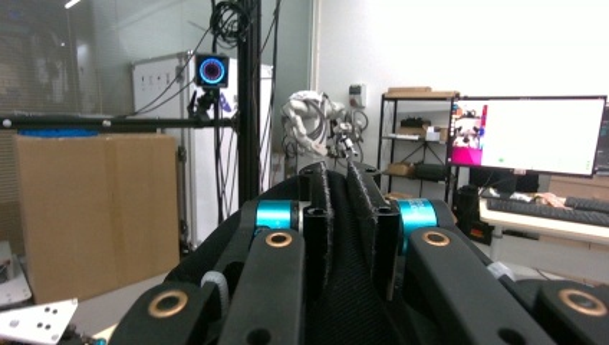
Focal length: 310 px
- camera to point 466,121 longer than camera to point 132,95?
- No.
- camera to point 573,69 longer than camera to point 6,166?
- Yes.
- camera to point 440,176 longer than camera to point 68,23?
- Yes.
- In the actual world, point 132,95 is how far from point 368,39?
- 2.4 m.
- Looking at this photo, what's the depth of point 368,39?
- 3.3 m.
